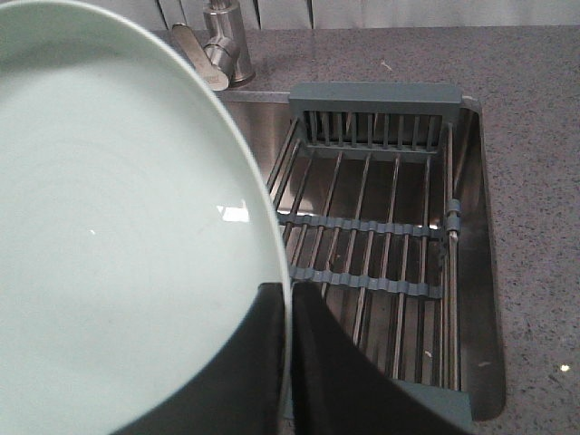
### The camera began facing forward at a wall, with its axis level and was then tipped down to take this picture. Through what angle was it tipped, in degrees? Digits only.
45

